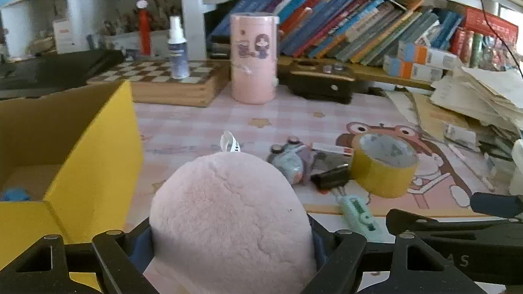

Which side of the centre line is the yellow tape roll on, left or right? right
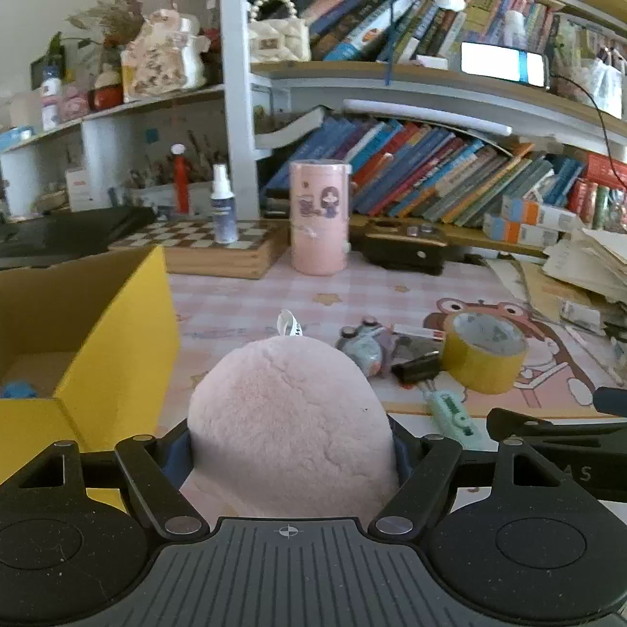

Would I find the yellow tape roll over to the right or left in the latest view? right
